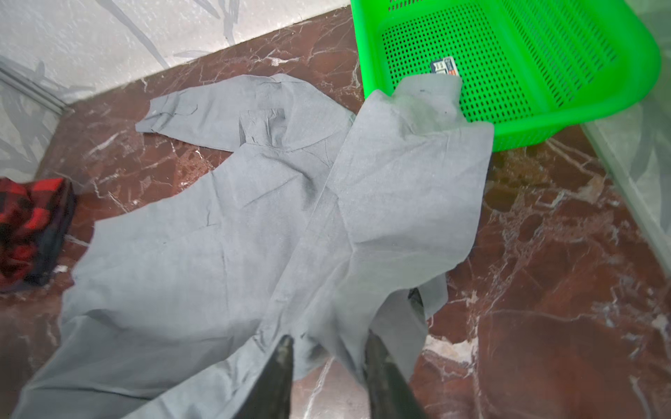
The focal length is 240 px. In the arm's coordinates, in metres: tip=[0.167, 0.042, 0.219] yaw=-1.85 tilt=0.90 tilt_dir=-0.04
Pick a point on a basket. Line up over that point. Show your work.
Basket: at (555, 63)
Going straight down, the gripper lands at: (374, 326)
Gap right in the image ≈ 0.256 m
Gap up in the image ≈ 0.289 m
Image right, in the arm's axes = (cos(yaw), sin(yaw)) = (cos(-1.85), sin(-1.85)) = (-0.276, -0.961)
Image up, in the arm's axes = (-sin(yaw), cos(yaw)) = (0.961, -0.276)
Move = gap right × image right + gap up × image up = 0.256 × (-0.276, -0.961) + 0.289 × (0.961, -0.276) = (0.207, -0.326) m
Goal = tip + move = (0.167, 0.042) + (0.207, -0.326) = (0.374, -0.284) m
Length of the move = √(0.207² + (-0.326)²) = 0.386 m
Lined up already (within 0.02 m)? 0.386 ≥ 0.02, so no
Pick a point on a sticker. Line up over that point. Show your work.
Sticker: at (444, 66)
Going straight down, the gripper lands at: (374, 326)
Gap right in the image ≈ 0.142 m
Gap up in the image ≈ 0.361 m
Image right, in the arm's axes = (cos(yaw), sin(yaw)) = (cos(-1.85), sin(-1.85)) = (-0.276, -0.961)
Image up, in the arm's axes = (-sin(yaw), cos(yaw)) = (0.961, -0.276)
Move = gap right × image right + gap up × image up = 0.142 × (-0.276, -0.961) + 0.361 × (0.961, -0.276) = (0.308, -0.236) m
Goal = tip + move = (0.167, 0.042) + (0.308, -0.236) = (0.475, -0.194) m
Length of the move = √(0.308² + (-0.236)²) = 0.388 m
Lined up already (within 0.02 m)? 0.388 ≥ 0.02, so no
